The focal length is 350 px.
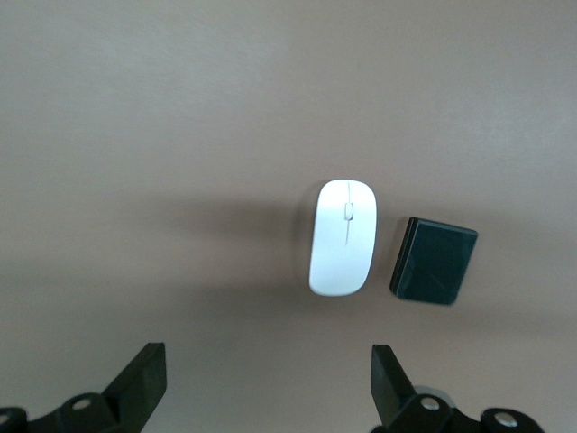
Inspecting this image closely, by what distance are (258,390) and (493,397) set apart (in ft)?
0.98

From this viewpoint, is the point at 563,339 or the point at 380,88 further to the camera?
the point at 563,339

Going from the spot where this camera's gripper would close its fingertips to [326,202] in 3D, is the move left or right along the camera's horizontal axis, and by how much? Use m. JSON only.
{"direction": "right", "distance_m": 0.042}

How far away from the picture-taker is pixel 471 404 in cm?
42.9

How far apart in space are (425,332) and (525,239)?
151 mm

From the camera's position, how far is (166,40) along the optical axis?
0.900 ft

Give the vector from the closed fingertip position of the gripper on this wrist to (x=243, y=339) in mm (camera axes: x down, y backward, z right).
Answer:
(57, -185, -37)

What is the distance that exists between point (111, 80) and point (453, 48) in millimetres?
298

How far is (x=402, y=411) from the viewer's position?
10.1 centimetres

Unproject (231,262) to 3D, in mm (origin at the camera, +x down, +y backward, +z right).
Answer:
(40, -328, -56)

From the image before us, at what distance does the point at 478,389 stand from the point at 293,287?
0.28 metres

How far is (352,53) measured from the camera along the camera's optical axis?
303mm

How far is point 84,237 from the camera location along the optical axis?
29.7cm

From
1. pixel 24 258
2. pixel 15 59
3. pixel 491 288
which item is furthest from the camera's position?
pixel 491 288

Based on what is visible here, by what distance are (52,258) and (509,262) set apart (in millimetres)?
458

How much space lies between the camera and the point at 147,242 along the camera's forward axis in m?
0.31

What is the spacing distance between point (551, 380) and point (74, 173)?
1.930ft

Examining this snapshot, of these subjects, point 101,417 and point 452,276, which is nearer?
point 101,417

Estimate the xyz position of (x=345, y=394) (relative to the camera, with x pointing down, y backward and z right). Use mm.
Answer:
(195, -390, 61)

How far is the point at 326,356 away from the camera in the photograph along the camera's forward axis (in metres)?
0.37

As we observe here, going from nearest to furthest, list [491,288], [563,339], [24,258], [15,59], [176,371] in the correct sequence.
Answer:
1. [15,59]
2. [24,258]
3. [176,371]
4. [491,288]
5. [563,339]

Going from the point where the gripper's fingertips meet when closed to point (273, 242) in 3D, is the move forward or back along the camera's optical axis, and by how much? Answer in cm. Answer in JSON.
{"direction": "forward", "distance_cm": 16.7}

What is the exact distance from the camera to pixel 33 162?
276 mm

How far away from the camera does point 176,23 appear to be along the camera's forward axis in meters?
0.27

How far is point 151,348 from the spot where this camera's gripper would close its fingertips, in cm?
5.3

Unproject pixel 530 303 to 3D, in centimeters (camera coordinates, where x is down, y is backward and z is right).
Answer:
(9.8, -40.8, 28.2)
